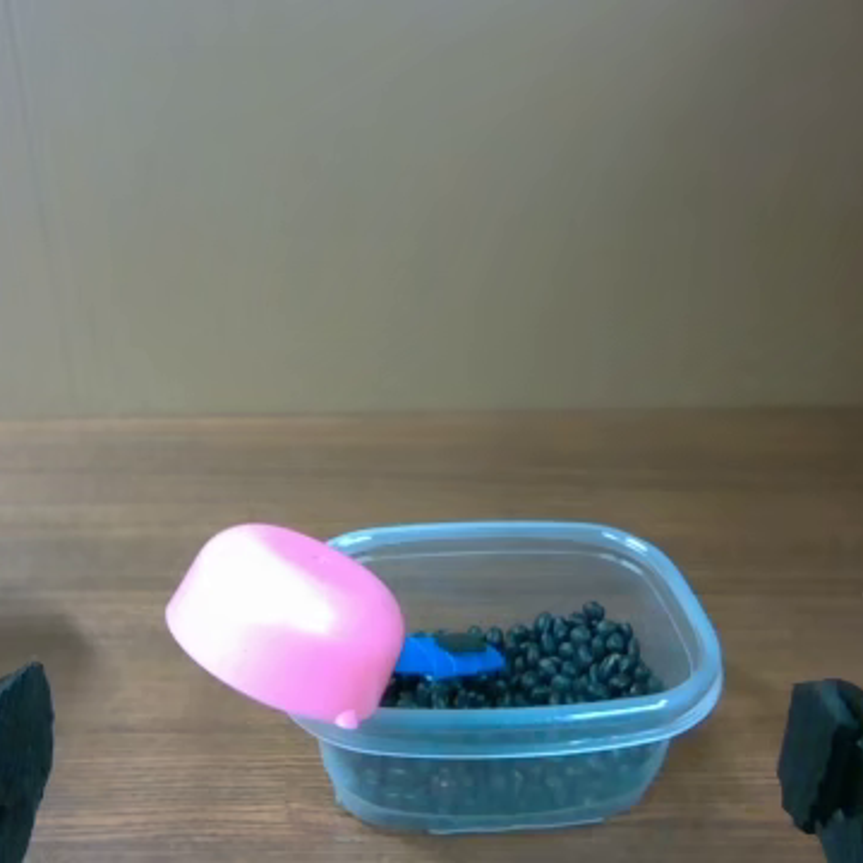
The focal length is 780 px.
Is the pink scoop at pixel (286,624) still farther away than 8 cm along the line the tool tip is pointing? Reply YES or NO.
YES
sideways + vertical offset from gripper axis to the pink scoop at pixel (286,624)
left: 4.1 cm, down: 6.8 cm
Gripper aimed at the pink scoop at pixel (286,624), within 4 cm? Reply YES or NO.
NO
